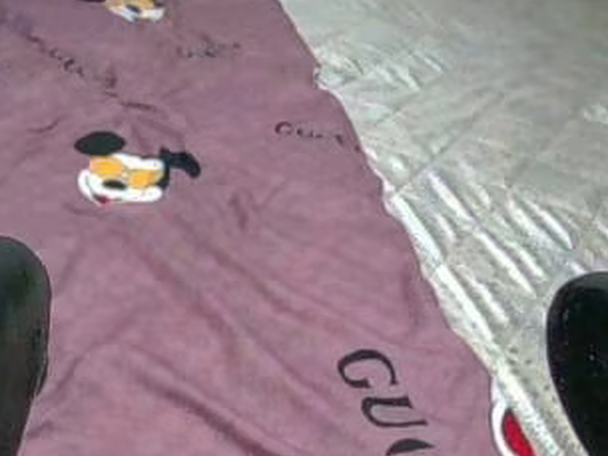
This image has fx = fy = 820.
- From the camera's point of view, is the surface at (284, 100) or the surface at (351, 347) farther away?
- Probably the surface at (284, 100).
- From the camera's point of view, is the surface at (100, 196) or the surface at (305, 311) farther away?
- Probably the surface at (100, 196).
- From the camera's point of view, is the surface at (134, 367) or the surface at (423, 309) farther away?
- Probably the surface at (423, 309).
- I need to know: is the surface at (361, 419) over 10 in from the camera? Write 1 for yes and 0 for no.
- 1
- What is the Euclidean distance between the surface at (100, 196) and the surface at (284, 100)? Answer in inches.
- The distance is about 11.1 in.
- Any idea how far the surface at (361, 419) is from the surface at (423, 309)? Answer in inches.
- Around 5.0 in.
